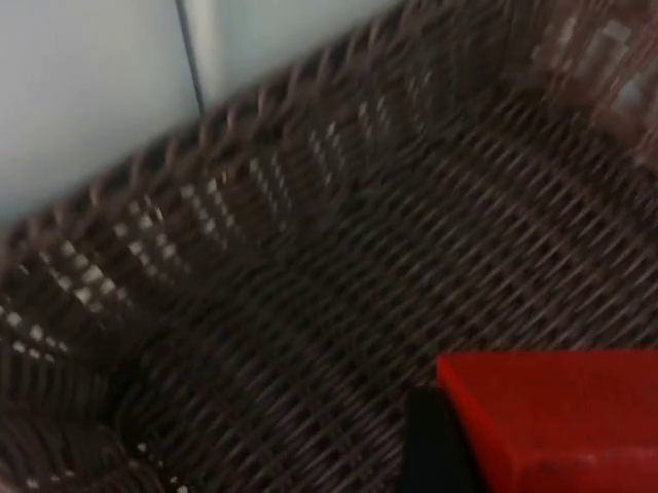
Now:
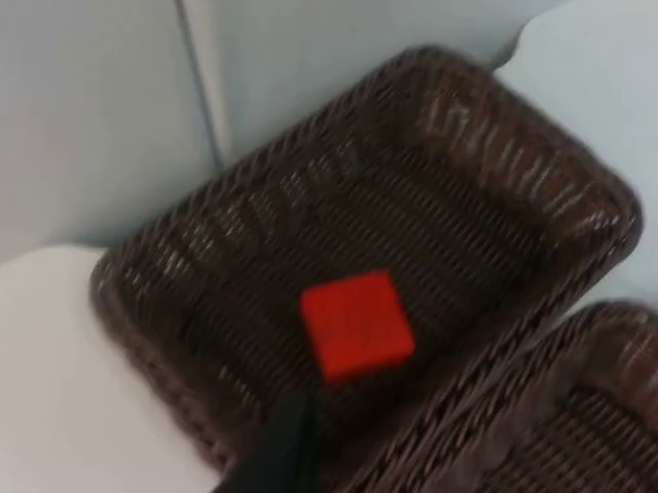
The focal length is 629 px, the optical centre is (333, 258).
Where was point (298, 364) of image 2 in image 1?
[327, 479]
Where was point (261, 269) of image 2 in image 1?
[264, 293]
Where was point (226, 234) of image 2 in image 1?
[205, 231]
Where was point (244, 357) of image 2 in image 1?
[226, 463]
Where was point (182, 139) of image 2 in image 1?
[130, 50]
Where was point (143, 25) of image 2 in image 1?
out of view
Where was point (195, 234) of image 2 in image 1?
[143, 231]
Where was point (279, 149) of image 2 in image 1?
[309, 76]
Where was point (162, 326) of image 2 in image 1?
[70, 407]
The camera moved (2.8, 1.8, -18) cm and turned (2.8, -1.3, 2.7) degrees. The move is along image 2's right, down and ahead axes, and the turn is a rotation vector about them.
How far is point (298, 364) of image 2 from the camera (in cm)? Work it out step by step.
Same point in image 1: (327, 479)
Lens distortion: small
Without the rotation = (327, 479) rotated by (-2.8, 1.3, -2.7) degrees = (353, 514)
Parallax in y = 514 − 364 = 150 px
Pixels from centre = 514 − 258 = 256 px
Depth = (focal length × move down − pixels from centre × move ahead) ÷ parallax = (629 × 1.8 − 256 × (-18)) ÷ 150 = (1132.2 − (-4608)) ÷ 150 = 5740.2 ÷ 150 = 38.3 cm
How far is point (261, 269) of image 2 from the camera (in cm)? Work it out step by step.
Same point in image 1: (264, 293)
Lens distortion: small
Without the rotation = (264, 293) rotated by (-2.8, 1.3, -2.7) degrees = (281, 327)
Parallax in y = 327 − 269 = 58 px
Pixels from centre = 327 − 258 = 69 px
Depth = (focal length × move down − pixels from centre × move ahead) ÷ parallax = (629 × 1.8 − 69 × (-18)) ÷ 58 = (1132.2 − (-1242)) ÷ 58 = 2374.2 ÷ 58 = 40.9 cm
